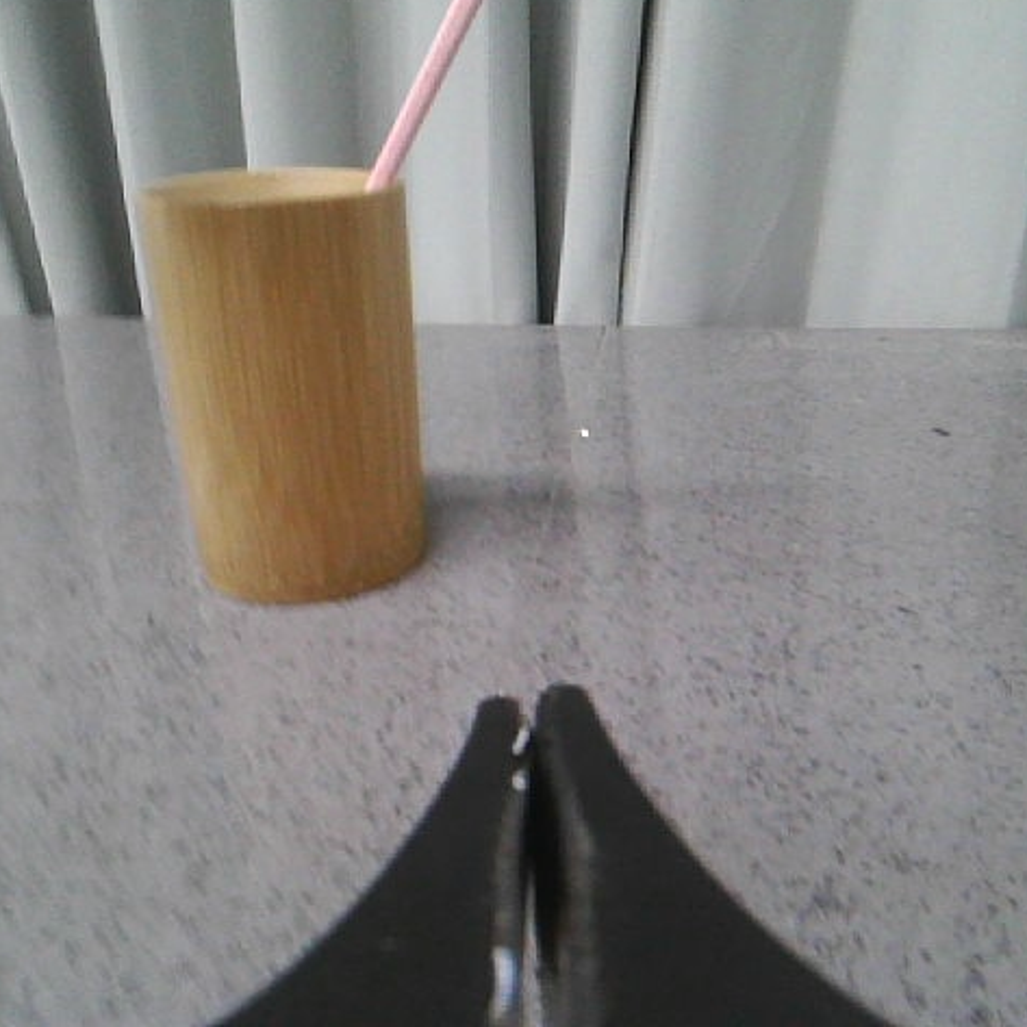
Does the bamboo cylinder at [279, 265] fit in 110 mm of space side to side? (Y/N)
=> Y
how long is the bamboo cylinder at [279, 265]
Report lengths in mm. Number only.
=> 147
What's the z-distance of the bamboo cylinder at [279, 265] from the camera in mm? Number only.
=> 308
